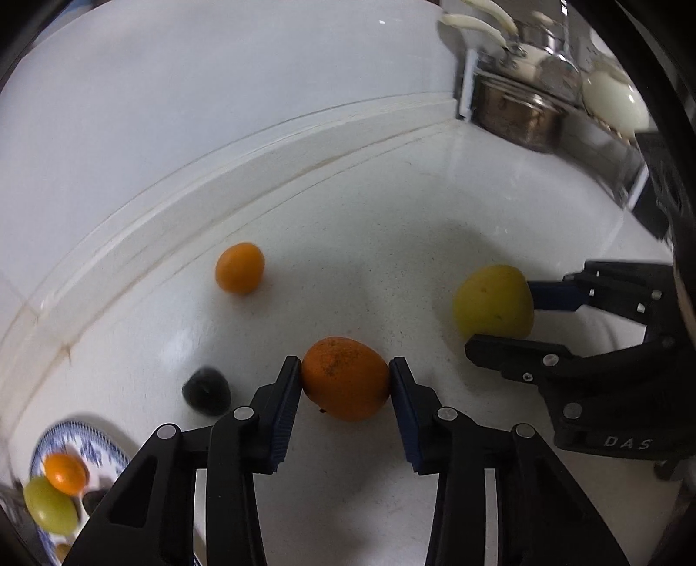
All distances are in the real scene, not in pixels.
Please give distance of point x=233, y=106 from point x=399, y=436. Around 10.8 inches
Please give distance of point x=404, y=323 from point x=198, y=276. Around 6.2 inches
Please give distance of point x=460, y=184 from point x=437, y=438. Around 10.6 inches
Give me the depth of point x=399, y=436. Around 4.6 inches
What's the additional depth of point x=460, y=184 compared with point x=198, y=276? Around 2.8 inches
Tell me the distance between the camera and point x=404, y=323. Around 6.2 inches
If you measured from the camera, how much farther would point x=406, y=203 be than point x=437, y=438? Around 6.4 inches
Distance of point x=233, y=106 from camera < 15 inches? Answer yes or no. Yes
